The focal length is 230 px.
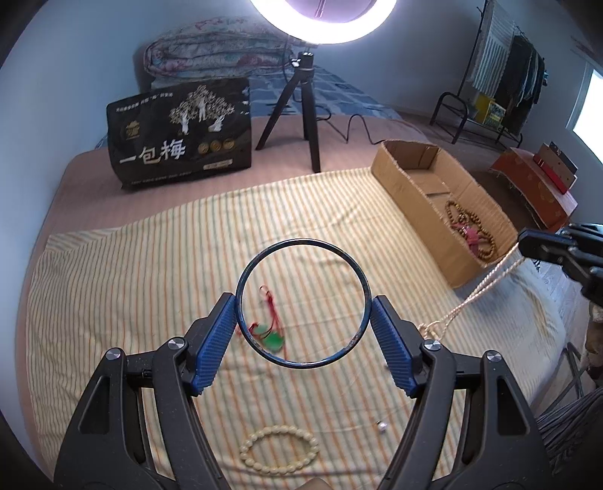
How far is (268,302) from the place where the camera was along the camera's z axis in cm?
22.9

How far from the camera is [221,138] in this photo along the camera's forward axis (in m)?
0.315

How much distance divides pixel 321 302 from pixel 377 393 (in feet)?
0.373

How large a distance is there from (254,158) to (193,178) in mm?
116

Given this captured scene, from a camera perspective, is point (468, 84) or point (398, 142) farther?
point (468, 84)

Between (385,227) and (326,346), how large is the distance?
18.6 centimetres

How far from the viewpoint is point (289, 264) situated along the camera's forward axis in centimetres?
26.0

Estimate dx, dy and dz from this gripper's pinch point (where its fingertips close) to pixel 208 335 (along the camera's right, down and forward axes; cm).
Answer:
(-3.6, 0.3, -5.1)

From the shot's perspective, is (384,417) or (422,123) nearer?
(384,417)

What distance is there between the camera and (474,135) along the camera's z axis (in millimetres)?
1862

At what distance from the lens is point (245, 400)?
166 millimetres

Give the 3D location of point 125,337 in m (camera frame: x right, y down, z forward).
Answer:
(-0.186, 0.105, 0.176)

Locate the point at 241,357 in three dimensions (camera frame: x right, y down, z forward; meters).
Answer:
(-0.057, 0.111, 0.191)

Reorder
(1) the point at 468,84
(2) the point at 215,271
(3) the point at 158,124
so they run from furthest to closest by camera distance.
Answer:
(1) the point at 468,84 → (3) the point at 158,124 → (2) the point at 215,271

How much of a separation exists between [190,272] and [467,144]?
2329 mm

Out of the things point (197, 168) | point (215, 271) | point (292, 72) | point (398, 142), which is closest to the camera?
point (215, 271)

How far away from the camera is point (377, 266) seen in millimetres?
272

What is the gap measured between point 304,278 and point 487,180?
169.2 centimetres

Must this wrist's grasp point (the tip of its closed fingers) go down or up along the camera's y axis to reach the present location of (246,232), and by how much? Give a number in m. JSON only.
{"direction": "up", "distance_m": 0.042}

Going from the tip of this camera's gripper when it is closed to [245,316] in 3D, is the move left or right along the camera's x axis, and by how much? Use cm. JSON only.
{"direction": "left", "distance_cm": 5.6}

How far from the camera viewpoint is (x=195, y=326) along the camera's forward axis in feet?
0.277

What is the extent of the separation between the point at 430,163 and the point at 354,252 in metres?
0.310

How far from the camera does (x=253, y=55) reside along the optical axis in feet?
2.656

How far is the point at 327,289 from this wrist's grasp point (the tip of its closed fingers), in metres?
0.121

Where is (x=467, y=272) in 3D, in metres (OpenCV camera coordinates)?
(0.204, 0.043, 0.233)

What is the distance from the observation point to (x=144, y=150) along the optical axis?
27.4 centimetres
